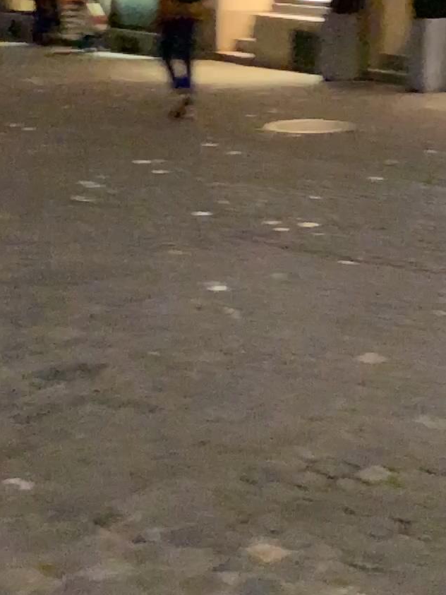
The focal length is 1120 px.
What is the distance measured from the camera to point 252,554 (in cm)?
246

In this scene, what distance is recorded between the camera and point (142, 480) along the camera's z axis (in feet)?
9.30

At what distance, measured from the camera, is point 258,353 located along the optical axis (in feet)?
12.3

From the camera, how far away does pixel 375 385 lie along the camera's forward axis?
3.45 metres

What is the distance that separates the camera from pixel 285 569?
2394 mm

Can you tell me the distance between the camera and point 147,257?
16.2ft
